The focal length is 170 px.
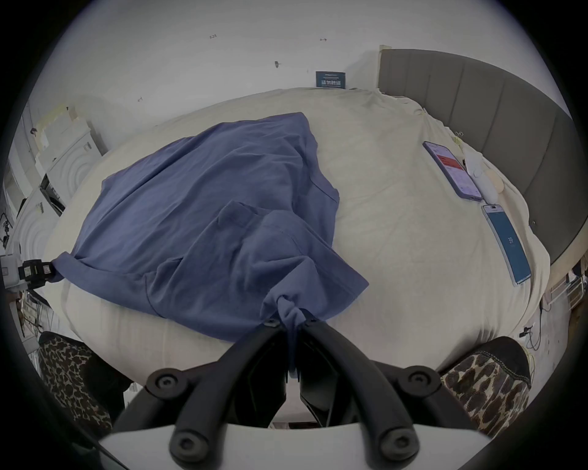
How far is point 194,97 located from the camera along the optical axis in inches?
29.40

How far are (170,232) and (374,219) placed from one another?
0.807 ft

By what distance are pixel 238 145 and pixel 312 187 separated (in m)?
0.154

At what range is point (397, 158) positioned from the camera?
252mm

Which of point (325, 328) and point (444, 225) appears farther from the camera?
point (444, 225)

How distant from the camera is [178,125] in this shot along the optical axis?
0.537 meters

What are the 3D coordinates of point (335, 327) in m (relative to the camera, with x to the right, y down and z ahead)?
(0.036, 0.079, 0.134)

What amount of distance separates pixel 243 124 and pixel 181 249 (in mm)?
291

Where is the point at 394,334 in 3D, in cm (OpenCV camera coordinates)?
(9.0, 8.9, 12.3)

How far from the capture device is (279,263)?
13.7 cm

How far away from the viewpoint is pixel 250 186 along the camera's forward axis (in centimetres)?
19.7

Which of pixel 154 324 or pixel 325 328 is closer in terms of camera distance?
pixel 325 328

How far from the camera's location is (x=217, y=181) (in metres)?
0.209

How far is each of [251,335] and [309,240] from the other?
0.099 meters

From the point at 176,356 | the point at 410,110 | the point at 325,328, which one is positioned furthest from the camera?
the point at 410,110

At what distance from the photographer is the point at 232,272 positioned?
14.8 cm

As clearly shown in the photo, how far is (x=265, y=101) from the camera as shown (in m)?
0.544

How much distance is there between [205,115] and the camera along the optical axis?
1.782 ft

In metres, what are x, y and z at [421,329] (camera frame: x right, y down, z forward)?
(0.120, 0.089, 0.120)

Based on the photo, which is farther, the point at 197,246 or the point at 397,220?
the point at 397,220

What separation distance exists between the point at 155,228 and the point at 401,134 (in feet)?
1.614

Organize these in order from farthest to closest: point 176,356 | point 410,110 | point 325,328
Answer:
point 410,110 > point 176,356 > point 325,328

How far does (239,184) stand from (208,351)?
0.189 m
